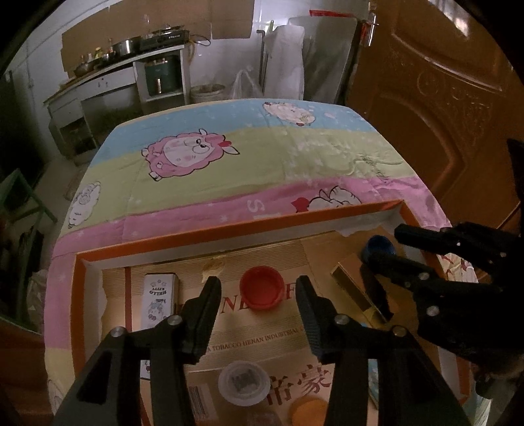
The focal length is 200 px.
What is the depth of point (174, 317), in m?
0.08
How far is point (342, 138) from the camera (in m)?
0.28
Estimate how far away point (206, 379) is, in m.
0.10
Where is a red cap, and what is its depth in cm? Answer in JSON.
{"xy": [261, 287], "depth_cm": 13.6}
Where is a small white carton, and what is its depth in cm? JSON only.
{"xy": [159, 300], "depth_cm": 12.0}
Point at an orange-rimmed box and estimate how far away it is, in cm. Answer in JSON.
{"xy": [229, 229], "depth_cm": 13.7}
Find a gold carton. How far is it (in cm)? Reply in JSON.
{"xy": [357, 288], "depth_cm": 12.8}
